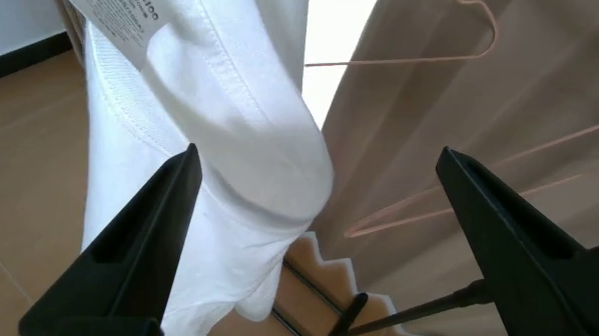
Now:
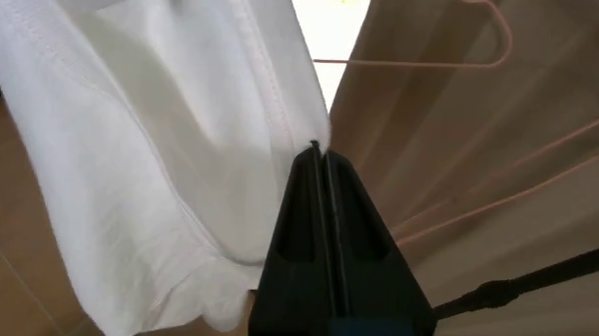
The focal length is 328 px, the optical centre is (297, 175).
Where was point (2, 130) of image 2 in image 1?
[0, 113]
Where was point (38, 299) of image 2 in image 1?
[36, 284]
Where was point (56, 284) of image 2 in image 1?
[55, 270]
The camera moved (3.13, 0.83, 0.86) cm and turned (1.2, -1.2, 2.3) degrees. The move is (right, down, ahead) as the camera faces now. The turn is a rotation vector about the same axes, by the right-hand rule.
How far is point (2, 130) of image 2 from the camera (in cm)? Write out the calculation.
Match in image 1: (0, 113)
Lens distortion: too large to triangulate
Estimated depth ≈ 133.6 cm
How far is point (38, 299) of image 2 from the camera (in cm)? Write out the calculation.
Match in image 1: (36, 284)
Lens distortion: small
With the camera's turn undone = (36, 284) rotated by (-1.2, 1.2, -2.3) degrees = (50, 300)
Disparity in x = 50 − 38 = 12 px
Pixels from centre = 50 − 297 = -247 px
Depth = (focal length × move right − pixels from centre × move ahead) ÷ disparity = (328 × 3.13 − (-247) × 0.86) ÷ 12 = (1026.64 − (-212.42)) ÷ 12 = 1239.06 ÷ 12 = 103.3 cm
